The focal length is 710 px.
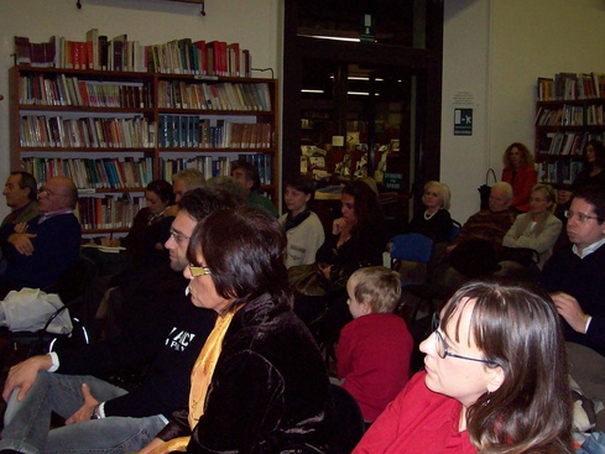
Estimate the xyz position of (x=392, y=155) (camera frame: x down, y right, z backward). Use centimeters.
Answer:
(-90, 113, -889)

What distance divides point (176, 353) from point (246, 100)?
4926 millimetres

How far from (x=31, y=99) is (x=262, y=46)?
7.85 ft

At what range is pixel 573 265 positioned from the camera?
3.41 metres

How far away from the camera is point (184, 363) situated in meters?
2.33

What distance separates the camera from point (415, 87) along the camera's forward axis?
8712mm

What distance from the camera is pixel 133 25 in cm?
688

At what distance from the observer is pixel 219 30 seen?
724 centimetres

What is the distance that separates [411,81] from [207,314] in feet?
22.6

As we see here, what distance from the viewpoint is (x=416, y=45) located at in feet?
28.1

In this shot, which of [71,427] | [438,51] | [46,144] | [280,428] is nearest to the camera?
[280,428]

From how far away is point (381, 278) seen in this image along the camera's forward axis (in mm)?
3426

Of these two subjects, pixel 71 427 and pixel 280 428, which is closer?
pixel 280 428

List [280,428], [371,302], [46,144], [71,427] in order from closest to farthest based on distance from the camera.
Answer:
[280,428], [71,427], [371,302], [46,144]

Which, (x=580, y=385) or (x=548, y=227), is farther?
(x=548, y=227)

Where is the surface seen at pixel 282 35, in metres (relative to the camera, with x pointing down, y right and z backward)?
(-2.01, -0.21, -7.51)

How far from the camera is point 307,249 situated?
5.40m

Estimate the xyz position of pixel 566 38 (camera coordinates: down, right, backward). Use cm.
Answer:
(-247, 346, -928)

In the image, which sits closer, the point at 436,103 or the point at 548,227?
the point at 548,227

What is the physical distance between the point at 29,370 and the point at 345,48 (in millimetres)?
6133

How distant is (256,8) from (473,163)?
3.32m

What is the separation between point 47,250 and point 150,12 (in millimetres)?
3075

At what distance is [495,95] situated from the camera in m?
8.80
